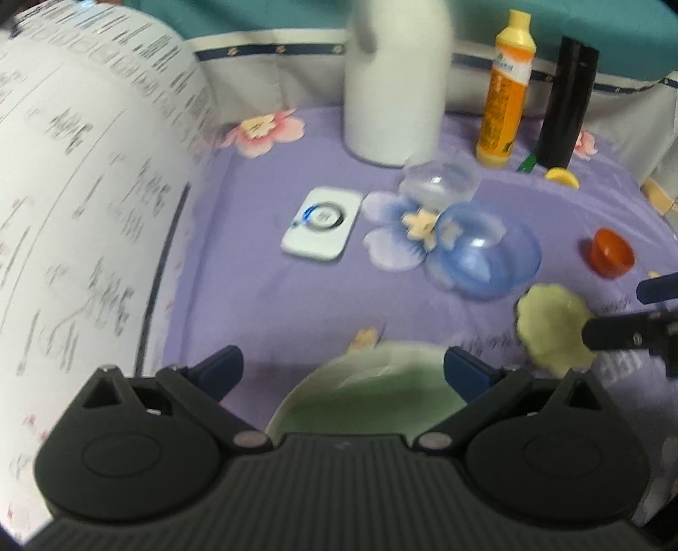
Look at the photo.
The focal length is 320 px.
How far back from the lens is the surface at (520, 334)?
Around 23.9cm.
Tell me the distance between the surface at (128, 366) and the surface at (190, 346).
Around 6.3cm.
Guess how far the surface at (96, 177) is from the lens.
Around 21.7cm.
Which is further off, the surface at (128, 366) or the surface at (337, 467)?
The surface at (128, 366).
I need to know: is the surface at (113, 294) over 30cm from the camera? True or false?
False.
